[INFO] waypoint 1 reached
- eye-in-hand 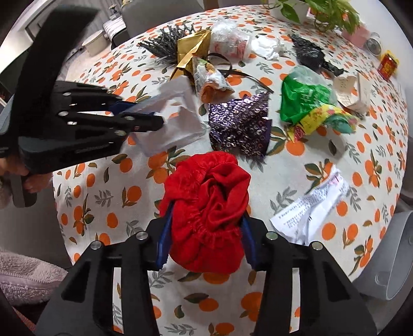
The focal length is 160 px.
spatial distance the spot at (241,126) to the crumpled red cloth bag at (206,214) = 10cm
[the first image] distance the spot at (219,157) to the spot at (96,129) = 9cm
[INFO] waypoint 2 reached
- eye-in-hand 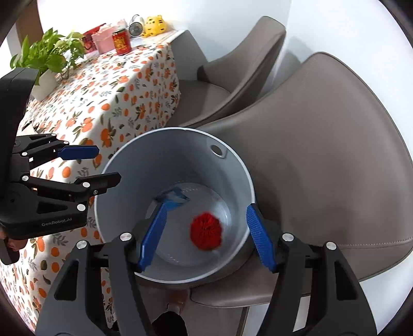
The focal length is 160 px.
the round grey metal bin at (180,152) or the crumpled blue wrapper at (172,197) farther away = the crumpled blue wrapper
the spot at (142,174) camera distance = 30cm
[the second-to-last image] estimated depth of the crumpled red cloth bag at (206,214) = 9cm
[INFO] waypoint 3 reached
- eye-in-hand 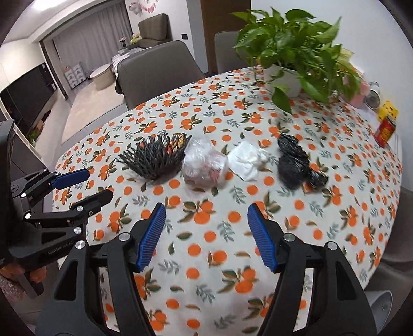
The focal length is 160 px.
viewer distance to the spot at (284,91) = 29cm
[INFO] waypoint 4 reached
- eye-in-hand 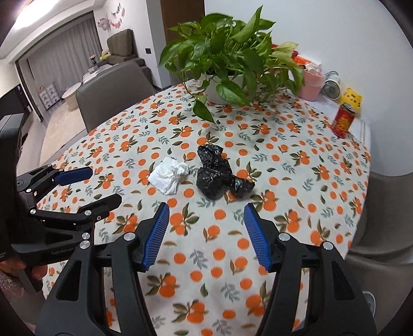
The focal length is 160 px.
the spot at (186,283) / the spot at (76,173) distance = 23cm
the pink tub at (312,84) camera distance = 46cm
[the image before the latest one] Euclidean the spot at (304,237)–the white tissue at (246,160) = 18cm
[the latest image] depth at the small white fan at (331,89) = 52cm
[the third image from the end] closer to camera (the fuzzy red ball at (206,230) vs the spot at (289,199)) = the spot at (289,199)
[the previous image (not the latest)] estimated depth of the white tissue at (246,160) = 30cm
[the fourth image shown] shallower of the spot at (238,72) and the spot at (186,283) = the spot at (186,283)
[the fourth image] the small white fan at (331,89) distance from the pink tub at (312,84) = 20cm
